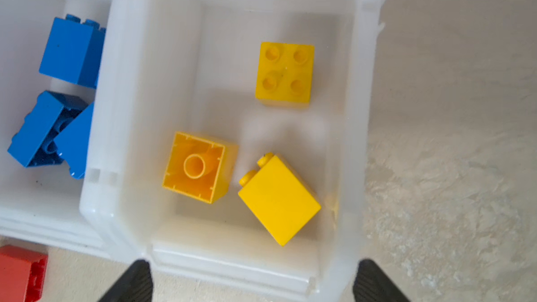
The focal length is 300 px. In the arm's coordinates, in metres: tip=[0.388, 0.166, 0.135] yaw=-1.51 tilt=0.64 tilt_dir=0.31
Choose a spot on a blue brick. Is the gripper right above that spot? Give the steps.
Blue brick: pixel (71, 143)
Where the gripper would land: (275, 224)
Gap right in the image ≈ -0.136 m
Gap up in the image ≈ 0.044 m
Image right, in the arm's axes = (cos(yaw), sin(yaw)) = (cos(-1.51), sin(-1.51)) = (0.061, -0.998)
Image up, in the arm's axes = (-sin(yaw), cos(yaw)) = (0.998, 0.061)
Move = gap right * image right + gap up * image up = -0.136 * (0.061, -0.998) + 0.044 * (0.998, 0.061) = (0.036, 0.138) m
Target = tip + move = (0.388, 0.166) + (0.036, 0.138) = (0.424, 0.304) m
Distance to move = sqrt(0.036^2 + 0.138^2) = 0.143 m
Lined up (within 0.02 m)? 0.143 >= 0.02, so no
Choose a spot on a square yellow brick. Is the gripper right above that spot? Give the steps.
Square yellow brick: pixel (274, 193)
Where the gripper would land: (275, 224)
Gap right in the image ≈ -0.001 m
Gap up in the image ≈ 0.016 m
Image right, in the arm's axes = (cos(yaw), sin(yaw)) = (cos(-1.51), sin(-1.51)) = (0.061, -0.998)
Image up, in the arm's axes = (-sin(yaw), cos(yaw)) = (0.998, 0.061)
Move = gap right * image right + gap up * image up = -0.001 * (0.061, -0.998) + 0.016 * (0.998, 0.061) = (0.016, 0.002) m
Target = tip + move = (0.388, 0.166) + (0.016, 0.002) = (0.404, 0.168) m
Distance to move = sqrt(0.016^2 + 0.002^2) = 0.016 m
Lined up (within 0.02 m)? 0.016 < 0.02, so yes
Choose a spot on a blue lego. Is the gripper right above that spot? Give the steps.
Blue lego: pixel (74, 46)
Where the gripper would land: (275, 224)
Gap right in the image ≈ -0.137 m
Gap up in the image ≈ 0.106 m
Image right, in the arm's axes = (cos(yaw), sin(yaw)) = (cos(-1.51), sin(-1.51)) = (0.061, -0.998)
Image up, in the arm's axes = (-sin(yaw), cos(yaw)) = (0.998, 0.061)
Move = gap right * image right + gap up * image up = -0.137 * (0.061, -0.998) + 0.106 * (0.998, 0.061) = (0.097, 0.143) m
Target = tip + move = (0.388, 0.166) + (0.097, 0.143) = (0.485, 0.309) m
Distance to move = sqrt(0.097^2 + 0.143^2) = 0.173 m
Lined up (within 0.02 m)? 0.173 >= 0.02, so no
